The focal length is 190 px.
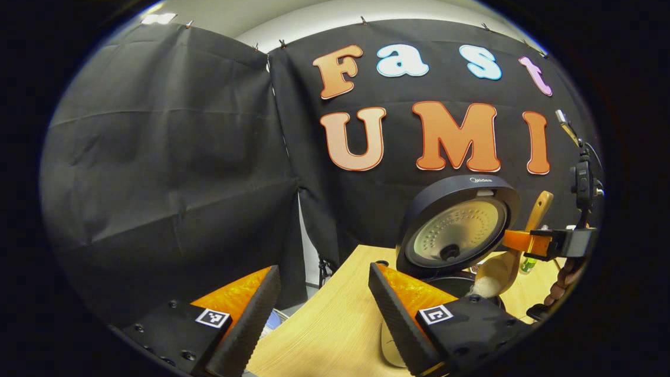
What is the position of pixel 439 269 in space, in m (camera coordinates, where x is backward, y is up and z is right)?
(-0.293, -0.177, 0.206)

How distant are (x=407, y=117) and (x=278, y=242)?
3.047ft

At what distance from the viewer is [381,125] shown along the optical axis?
0.769 metres

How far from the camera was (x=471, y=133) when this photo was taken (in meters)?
0.572

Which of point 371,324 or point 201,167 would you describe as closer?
point 371,324

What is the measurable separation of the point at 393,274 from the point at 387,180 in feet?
2.368

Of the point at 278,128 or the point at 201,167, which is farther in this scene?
the point at 278,128

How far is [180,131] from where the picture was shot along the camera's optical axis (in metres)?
0.448

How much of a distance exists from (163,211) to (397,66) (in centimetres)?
112.6

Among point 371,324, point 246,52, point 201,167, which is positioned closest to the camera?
point 371,324

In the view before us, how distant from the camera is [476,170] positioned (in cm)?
59.4

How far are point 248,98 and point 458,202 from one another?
968 millimetres

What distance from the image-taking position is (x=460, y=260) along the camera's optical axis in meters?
0.278

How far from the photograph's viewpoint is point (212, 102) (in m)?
0.563

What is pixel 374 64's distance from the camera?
0.709m

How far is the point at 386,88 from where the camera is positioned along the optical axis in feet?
2.349

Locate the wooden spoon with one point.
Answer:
(495, 275)

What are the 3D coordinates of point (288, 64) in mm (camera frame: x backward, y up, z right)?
(-934, 912, -276)
